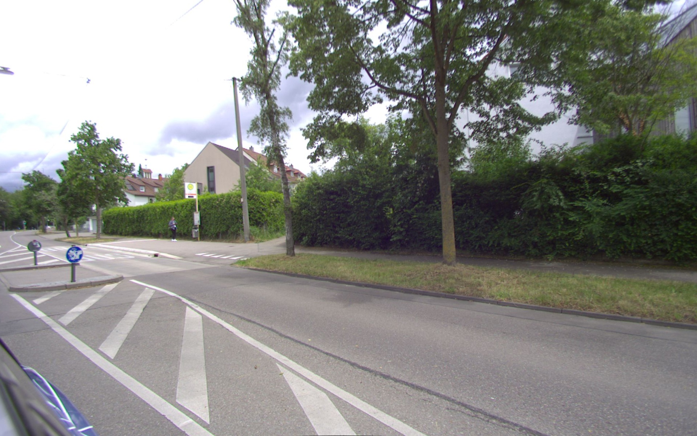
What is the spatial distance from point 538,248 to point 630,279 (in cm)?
304

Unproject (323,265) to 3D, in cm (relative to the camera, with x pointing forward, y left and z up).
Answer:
(1184, 64, -154)

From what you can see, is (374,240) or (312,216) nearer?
(374,240)

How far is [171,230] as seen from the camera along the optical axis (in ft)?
85.7

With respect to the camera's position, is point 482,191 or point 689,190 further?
point 482,191

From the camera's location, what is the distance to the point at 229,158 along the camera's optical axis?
5302 centimetres

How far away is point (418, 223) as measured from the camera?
12.8 metres

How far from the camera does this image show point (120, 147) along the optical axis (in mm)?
32653

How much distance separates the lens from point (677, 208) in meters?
8.22

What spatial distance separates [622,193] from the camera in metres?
9.06

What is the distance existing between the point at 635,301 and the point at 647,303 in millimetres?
151

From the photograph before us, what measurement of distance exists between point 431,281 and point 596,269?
4449 mm

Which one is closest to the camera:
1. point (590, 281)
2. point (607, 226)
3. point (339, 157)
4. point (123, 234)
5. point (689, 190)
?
point (590, 281)

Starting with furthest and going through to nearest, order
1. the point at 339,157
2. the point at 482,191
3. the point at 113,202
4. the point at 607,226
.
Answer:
1. the point at 113,202
2. the point at 339,157
3. the point at 482,191
4. the point at 607,226

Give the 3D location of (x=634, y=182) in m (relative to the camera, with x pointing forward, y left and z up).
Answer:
(9.06, -7.30, 0.83)

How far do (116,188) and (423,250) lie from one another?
93.7 feet

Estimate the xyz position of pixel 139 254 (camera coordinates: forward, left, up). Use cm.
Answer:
(2125, 1196, -218)

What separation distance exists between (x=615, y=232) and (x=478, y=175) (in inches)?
164

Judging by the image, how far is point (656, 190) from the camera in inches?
336

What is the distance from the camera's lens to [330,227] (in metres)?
15.4

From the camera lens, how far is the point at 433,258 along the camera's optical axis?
41.3 ft

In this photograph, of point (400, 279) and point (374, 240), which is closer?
point (400, 279)

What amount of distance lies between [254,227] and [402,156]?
37.5 feet
